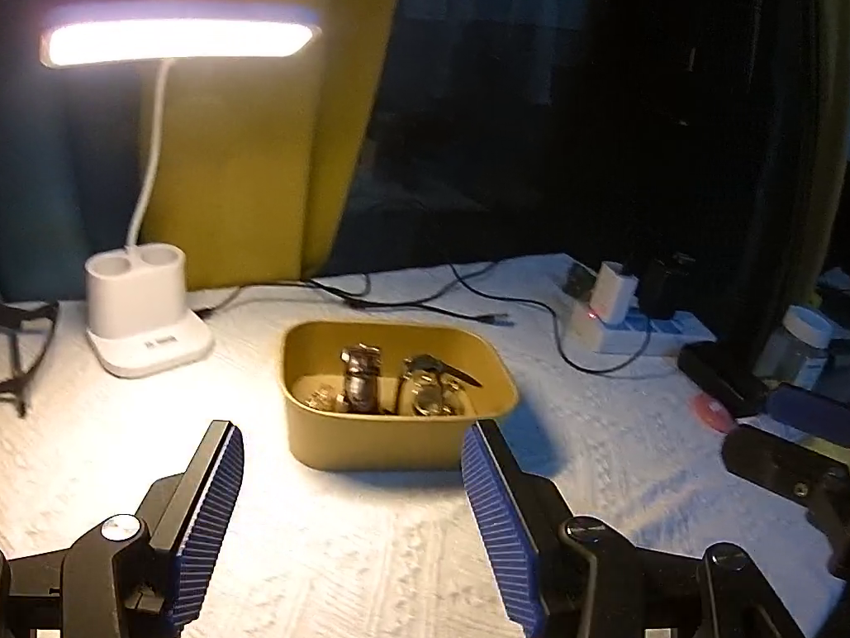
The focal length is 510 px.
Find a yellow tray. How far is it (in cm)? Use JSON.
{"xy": [324, 440], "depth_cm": 31.0}
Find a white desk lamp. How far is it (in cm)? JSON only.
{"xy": [144, 328], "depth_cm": 41.7}
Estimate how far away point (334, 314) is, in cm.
52.0
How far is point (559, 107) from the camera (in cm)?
74.1
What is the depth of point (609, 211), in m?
0.862
